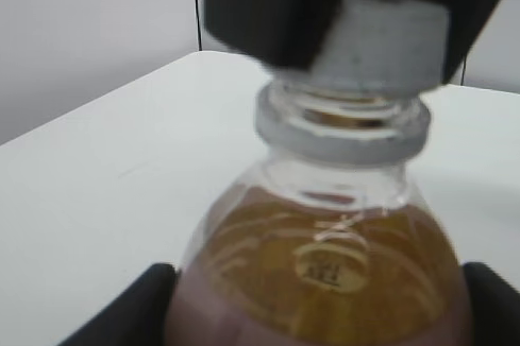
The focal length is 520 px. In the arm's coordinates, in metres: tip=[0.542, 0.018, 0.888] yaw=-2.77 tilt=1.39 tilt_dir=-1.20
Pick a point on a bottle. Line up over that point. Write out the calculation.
Bottle: pixel (318, 308)
Spot straight below the gripper: (317, 301)
Gap right in the image ~ 0.000 m
Gap up in the image ~ -0.024 m
Image right, in the arm's axes = (cos(yaw), sin(yaw)) = (cos(-2.77), sin(-2.77)) = (-0.932, -0.363)
Image up, in the arm's axes = (-sin(yaw), cos(yaw)) = (0.363, -0.932)
Move = gap right * image right + gap up * image up = 0.000 * (-0.932, -0.363) + (-0.024) * (0.363, -0.932) = (-0.009, 0.022) m
Target = tip + move = (0.542, 0.018) + (-0.009, 0.022) = (0.533, 0.040) m
Distance to move = sqrt((-0.009)**2 + 0.022**2) = 0.024 m
Already lined up (within 0.02 m)? 0.024 >= 0.02, so no
